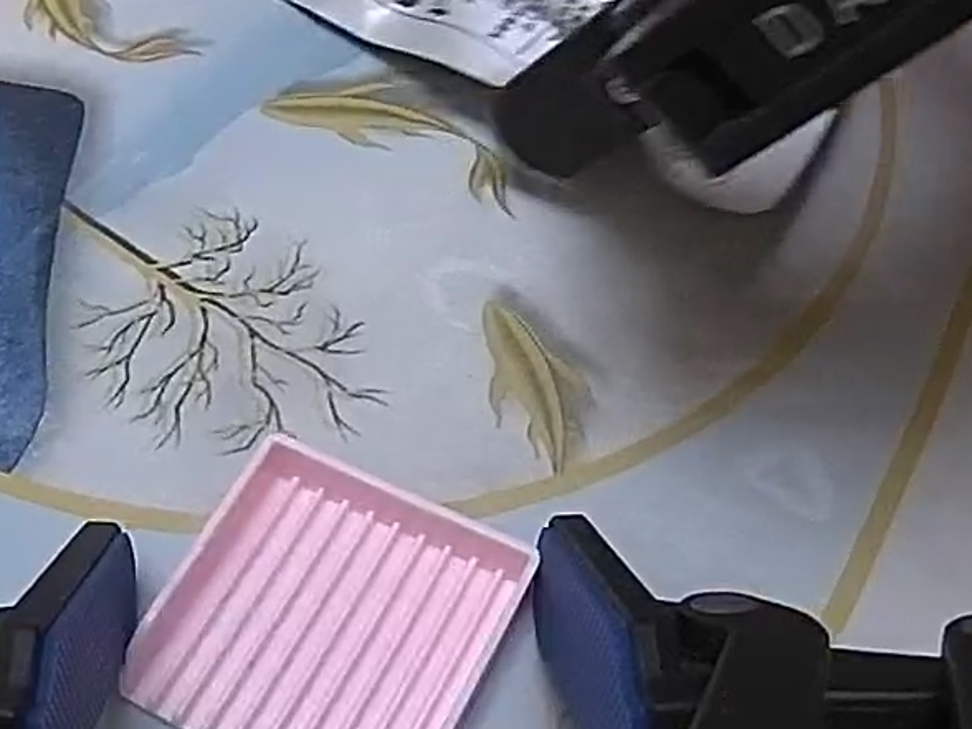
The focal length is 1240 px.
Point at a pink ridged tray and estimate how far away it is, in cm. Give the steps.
Position in the image: (324, 633)
Edges: (187, 555), (470, 698)
Span in the image = sqrt((470 - 187)**2 + (698 - 555)**2) = 317 px
Real span ~ 4.2 cm
Distance from the camera = focal length * real span / span in the image = 1240 * 4.2 / 317 = 16.4 cm
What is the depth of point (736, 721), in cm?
8.3
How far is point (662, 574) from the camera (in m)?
0.17
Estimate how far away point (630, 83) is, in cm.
14.4
